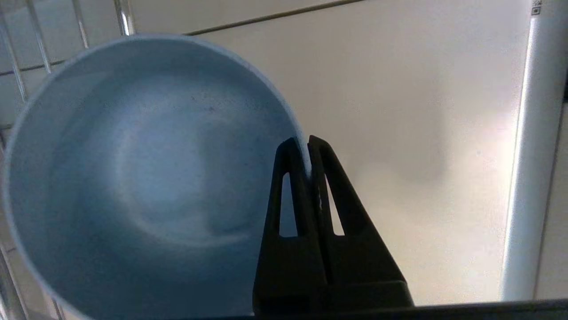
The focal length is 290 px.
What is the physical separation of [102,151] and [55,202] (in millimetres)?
36

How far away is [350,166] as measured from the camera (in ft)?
0.780

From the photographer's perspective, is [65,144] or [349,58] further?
[349,58]

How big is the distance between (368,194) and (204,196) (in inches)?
5.14

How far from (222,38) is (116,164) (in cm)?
14.1

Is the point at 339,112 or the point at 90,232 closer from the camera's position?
the point at 90,232

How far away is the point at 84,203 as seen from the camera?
0.166 metres

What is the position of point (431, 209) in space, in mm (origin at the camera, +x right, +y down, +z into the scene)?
(112, 35, 219)

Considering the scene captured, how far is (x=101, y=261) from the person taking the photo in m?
0.160

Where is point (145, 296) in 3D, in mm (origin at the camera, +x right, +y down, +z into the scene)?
(-77, 73, 158)

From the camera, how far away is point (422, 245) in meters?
0.231

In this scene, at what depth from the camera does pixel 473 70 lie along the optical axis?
184 millimetres

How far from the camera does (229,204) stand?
193mm

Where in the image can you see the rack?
[124,18]

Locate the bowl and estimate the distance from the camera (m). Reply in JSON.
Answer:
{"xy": [146, 177], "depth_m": 0.187}

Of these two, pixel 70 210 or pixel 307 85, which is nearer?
pixel 70 210

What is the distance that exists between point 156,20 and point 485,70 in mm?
269

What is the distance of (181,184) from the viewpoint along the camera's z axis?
0.192 metres

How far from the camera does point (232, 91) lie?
166 mm
